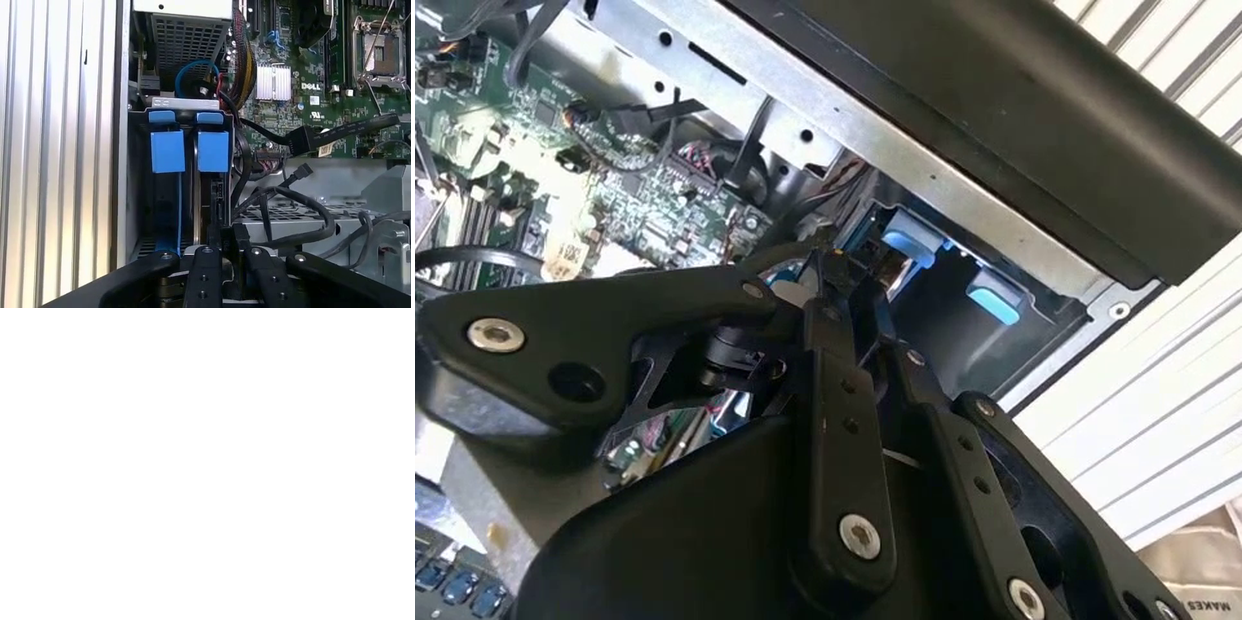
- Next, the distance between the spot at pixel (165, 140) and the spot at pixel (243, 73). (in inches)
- 5 inches
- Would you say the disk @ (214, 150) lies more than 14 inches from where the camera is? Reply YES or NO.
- NO
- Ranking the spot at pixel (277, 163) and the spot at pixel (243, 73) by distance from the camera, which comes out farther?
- the spot at pixel (277, 163)
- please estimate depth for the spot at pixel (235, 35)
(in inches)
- 9 inches
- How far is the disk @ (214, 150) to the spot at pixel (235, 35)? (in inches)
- 5 inches
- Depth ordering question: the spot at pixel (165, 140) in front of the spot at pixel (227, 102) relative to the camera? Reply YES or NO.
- YES
